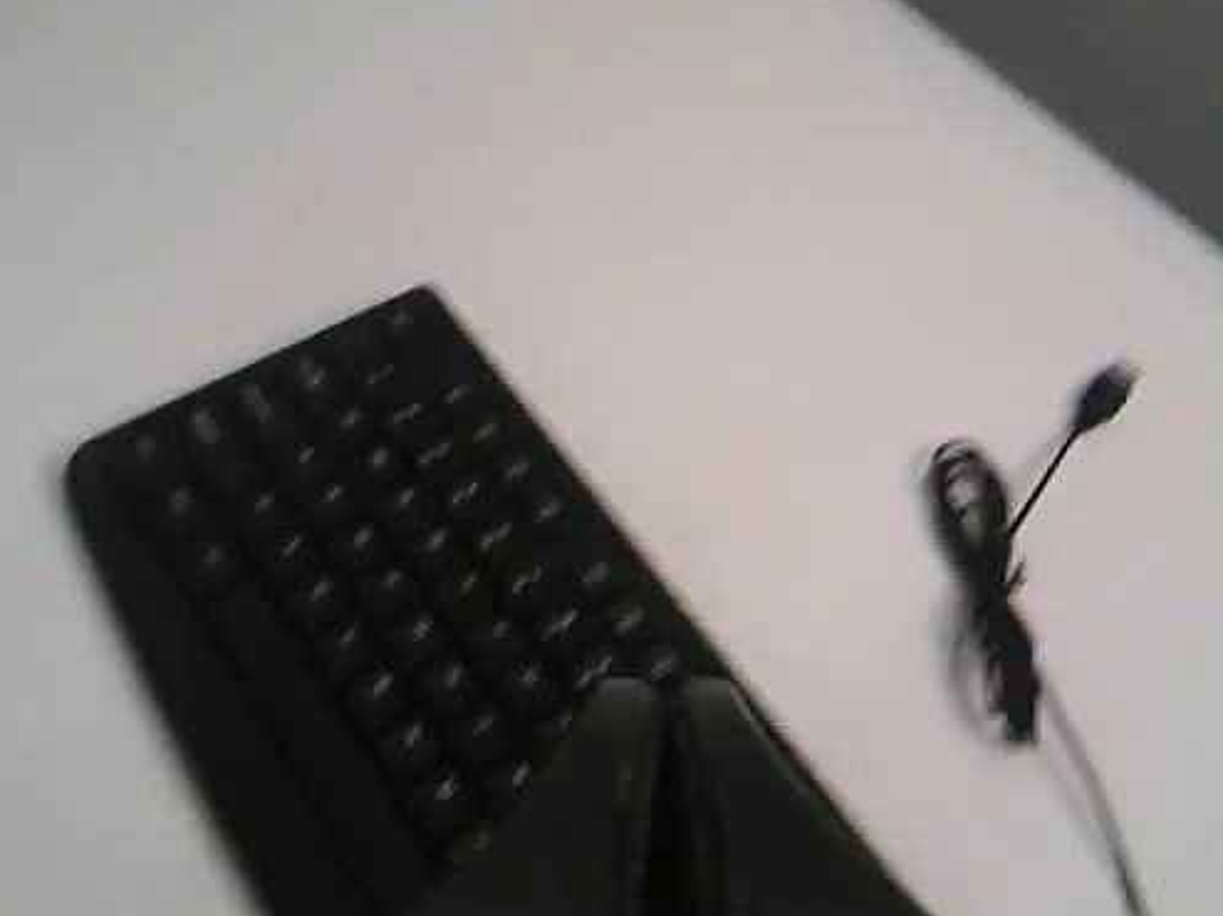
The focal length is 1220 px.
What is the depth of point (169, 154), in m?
0.497
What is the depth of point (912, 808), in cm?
38.9
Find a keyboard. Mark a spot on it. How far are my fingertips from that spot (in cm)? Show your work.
Where the fingertips would meet: pixel (665, 833), depth: about 12.0 cm
Keyboard: pixel (372, 590), depth: about 38.3 cm
Forward = object depth - fingertip depth = 38.3 - 12.0 = 26.3 cm
Right of the fingertips: about -8.9 cm
Down from the fingertips: about -0.2 cm
Straight-line distance = sqrt(forward^2 + right^2 + down^2) = sqrt(26.3^2 + (-8.9)^2 + (-0.2)^2) = 27.8 cm
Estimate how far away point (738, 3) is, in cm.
59.8
